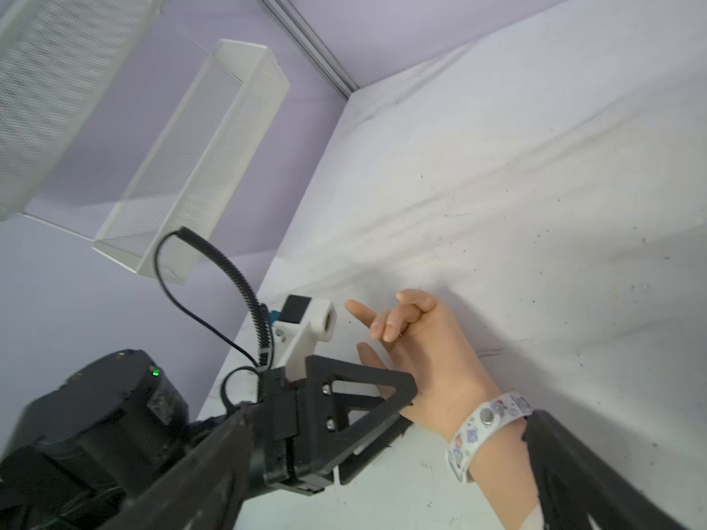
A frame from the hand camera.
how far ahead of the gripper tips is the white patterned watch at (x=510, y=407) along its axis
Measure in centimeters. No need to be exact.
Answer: Still 7 centimetres.
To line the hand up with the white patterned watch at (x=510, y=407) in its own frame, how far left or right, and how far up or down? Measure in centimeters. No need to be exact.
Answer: It's 8 centimetres to the right and 7 centimetres down in the gripper's frame.
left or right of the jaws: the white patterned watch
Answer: Pretty sure it's right.
